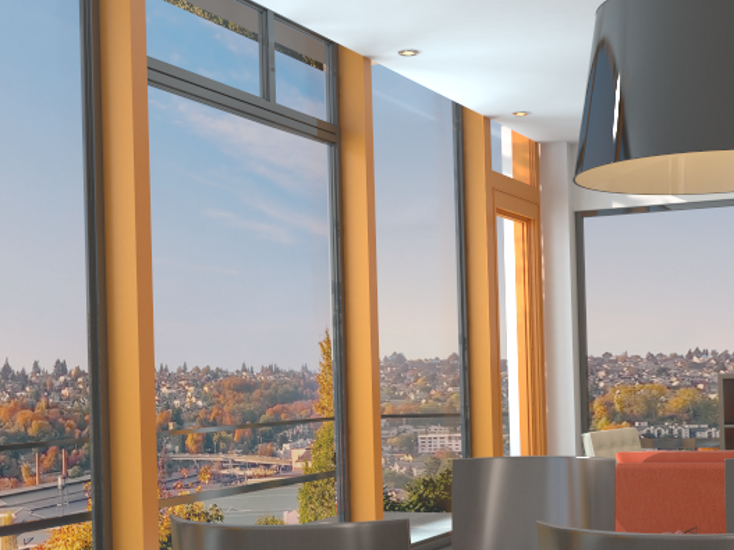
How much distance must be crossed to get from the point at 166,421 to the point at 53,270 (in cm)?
100

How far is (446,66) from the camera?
309 inches

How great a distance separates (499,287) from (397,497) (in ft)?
7.54

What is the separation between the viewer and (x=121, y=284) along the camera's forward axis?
5.52 m

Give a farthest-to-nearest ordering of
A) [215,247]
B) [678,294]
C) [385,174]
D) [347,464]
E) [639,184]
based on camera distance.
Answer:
[678,294] → [385,174] → [347,464] → [215,247] → [639,184]

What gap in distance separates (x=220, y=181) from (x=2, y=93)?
1534 mm

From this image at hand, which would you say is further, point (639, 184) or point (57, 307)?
point (57, 307)

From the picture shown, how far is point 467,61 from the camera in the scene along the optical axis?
774 cm

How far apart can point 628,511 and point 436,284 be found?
3.81m

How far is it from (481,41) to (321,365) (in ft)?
6.92

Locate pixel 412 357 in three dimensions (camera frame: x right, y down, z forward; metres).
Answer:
(0.31, 0.56, 8.41)

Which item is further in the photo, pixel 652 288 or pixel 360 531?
pixel 652 288

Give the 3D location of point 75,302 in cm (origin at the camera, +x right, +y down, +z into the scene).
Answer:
(-124, 12, 542)

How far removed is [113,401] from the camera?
18.1 ft

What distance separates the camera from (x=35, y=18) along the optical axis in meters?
5.34

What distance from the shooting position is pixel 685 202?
10.0 meters

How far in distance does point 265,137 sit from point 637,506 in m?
2.97

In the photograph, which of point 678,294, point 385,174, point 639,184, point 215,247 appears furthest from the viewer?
point 678,294

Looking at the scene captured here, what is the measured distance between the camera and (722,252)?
991cm

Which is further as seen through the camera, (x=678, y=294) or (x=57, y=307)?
(x=678, y=294)

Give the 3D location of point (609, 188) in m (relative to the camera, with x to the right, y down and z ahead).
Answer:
(0.54, -0.19, 2.74)

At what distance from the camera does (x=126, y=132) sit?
5.56 m

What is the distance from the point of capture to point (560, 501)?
11.1ft
